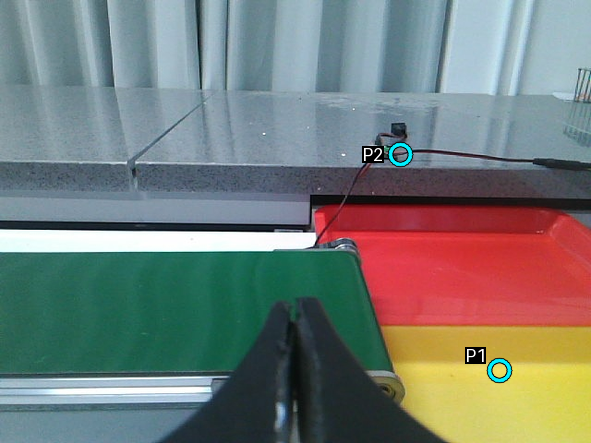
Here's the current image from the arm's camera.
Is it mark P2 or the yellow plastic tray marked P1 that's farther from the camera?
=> Mark P2.
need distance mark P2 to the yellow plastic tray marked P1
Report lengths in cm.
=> About 29.6 cm.
